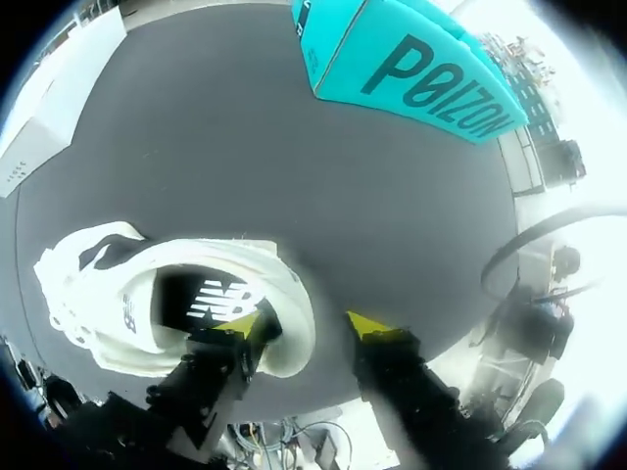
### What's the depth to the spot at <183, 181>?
About 17.0 centimeters

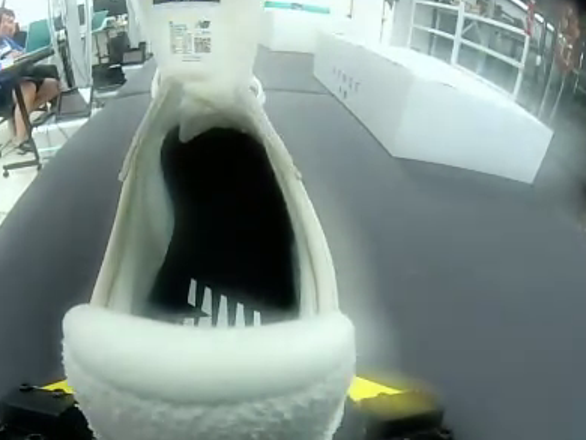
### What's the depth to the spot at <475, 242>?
About 25.2 centimeters

